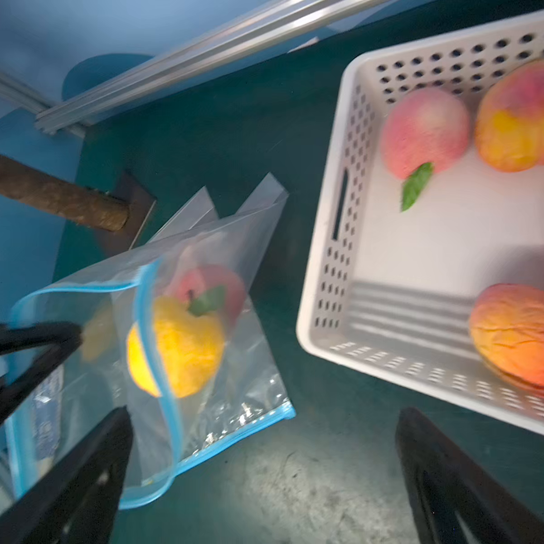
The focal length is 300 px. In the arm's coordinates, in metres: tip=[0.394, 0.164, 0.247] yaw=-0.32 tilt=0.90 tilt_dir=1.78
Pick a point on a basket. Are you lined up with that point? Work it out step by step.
Basket: pixel (400, 270)
Where the gripper would land if it went straight down: (393, 378)
Offset right in the picture ≈ 0.016 m
Offset up in the picture ≈ 0.094 m
Picture right, in the arm's axes = (cos(yaw), sin(yaw)) = (cos(-0.32), sin(-0.32)) = (0.949, -0.315)
Picture up, in the arm's axes = (-sin(yaw), cos(yaw)) = (0.315, 0.949)
Move = offset right * picture right + offset up * picture up = 0.016 * (0.949, -0.315) + 0.094 * (0.315, 0.949) = (0.045, 0.084) m
New position = tip + move = (0.394, 0.164) + (0.045, 0.084) = (0.439, 0.248) m
Distance to move = sqrt(0.045^2 + 0.084^2) = 0.095 m
Lined up (within 0.02 m)? 0.095 >= 0.02, so no
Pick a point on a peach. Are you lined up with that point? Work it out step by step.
Peach: pixel (542, 342)
Where the gripper would land if it went straight down: (393, 378)
Offset right in the picture ≈ 0.099 m
Offset up in the picture ≈ 0.028 m
Picture right, in the arm's axes = (cos(yaw), sin(yaw)) = (cos(-0.32), sin(-0.32)) = (0.949, -0.315)
Picture up, in the arm's axes = (-sin(yaw), cos(yaw)) = (0.315, 0.949)
Move = offset right * picture right + offset up * picture up = 0.099 * (0.949, -0.315) + 0.028 * (0.315, 0.949) = (0.103, -0.005) m
New position = tip + move = (0.394, 0.164) + (0.103, -0.005) = (0.497, 0.159) m
Distance to move = sqrt(0.103^2 + (-0.005)^2) = 0.103 m
Lined up (within 0.02 m)? 0.103 >= 0.02, so no
